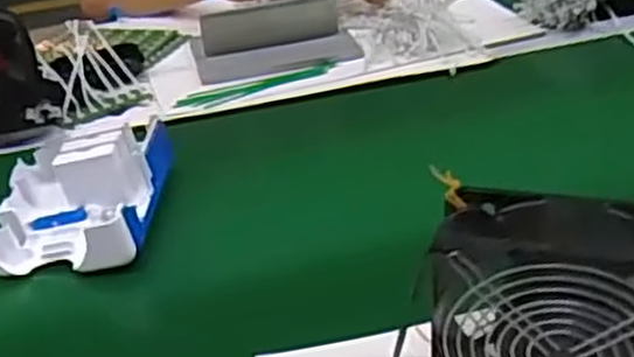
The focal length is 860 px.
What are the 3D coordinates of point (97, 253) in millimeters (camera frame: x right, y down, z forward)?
(-178, 61, 690)

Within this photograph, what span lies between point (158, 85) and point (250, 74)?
0.114 meters

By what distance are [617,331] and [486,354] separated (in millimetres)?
77

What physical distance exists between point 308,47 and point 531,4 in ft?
0.906

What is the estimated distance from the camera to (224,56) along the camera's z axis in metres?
1.019

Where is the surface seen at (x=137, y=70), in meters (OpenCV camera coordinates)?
(-0.213, -0.128, 0.998)

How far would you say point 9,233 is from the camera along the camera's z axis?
0.710 m

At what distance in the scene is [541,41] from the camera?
3.308 ft

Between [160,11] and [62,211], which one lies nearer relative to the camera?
[62,211]

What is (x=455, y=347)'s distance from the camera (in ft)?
1.730

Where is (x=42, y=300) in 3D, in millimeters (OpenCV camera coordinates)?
(-239, 106, 739)

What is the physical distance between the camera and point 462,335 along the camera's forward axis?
0.522 meters

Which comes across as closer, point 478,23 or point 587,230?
point 587,230

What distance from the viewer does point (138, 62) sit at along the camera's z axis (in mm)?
1003

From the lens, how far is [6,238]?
0.706 meters

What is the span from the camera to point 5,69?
36.12 inches

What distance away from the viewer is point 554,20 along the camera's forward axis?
3.398 feet

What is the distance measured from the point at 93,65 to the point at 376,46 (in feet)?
1.097

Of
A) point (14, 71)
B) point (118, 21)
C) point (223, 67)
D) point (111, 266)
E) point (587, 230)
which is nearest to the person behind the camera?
point (587, 230)

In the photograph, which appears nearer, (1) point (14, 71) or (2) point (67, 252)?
(2) point (67, 252)

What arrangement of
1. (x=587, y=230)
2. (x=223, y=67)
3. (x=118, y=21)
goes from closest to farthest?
(x=587, y=230) < (x=223, y=67) < (x=118, y=21)

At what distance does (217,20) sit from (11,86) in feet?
0.835

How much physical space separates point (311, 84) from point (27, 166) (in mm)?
327
